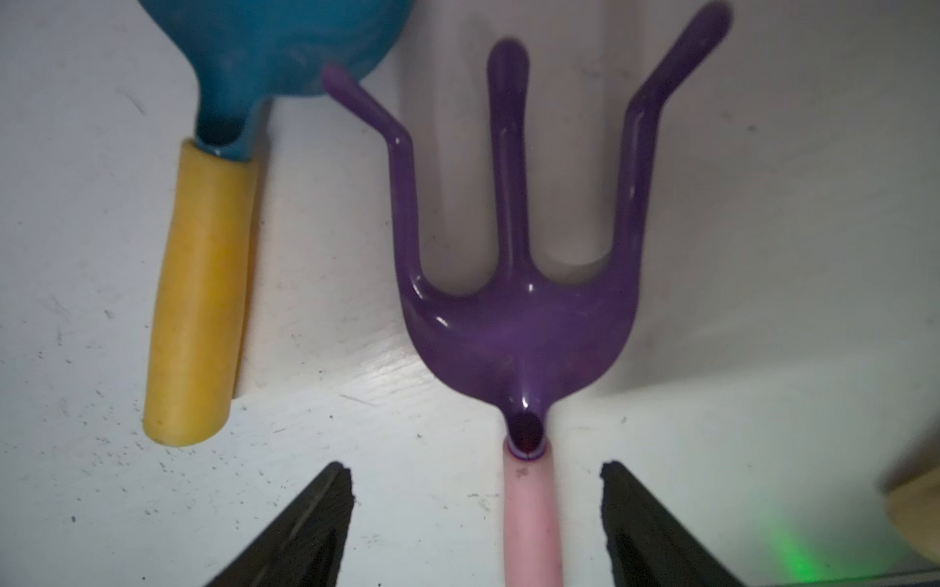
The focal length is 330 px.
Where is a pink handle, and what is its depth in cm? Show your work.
Position in the image: (530, 518)
Edge pixels: (504, 515), (557, 514)
Size in the image = √((557 − 504)² + (515 − 514)²) = 53 px
Actual size ≈ 1.9 cm
Depth = focal length × actual size ÷ size in the image = 330 × 1.9 ÷ 53 = 11.8 cm
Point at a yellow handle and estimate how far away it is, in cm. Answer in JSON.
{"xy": [203, 276], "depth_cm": 9.4}
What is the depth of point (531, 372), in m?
0.105
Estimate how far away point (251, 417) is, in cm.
14.0
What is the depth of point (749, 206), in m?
0.087
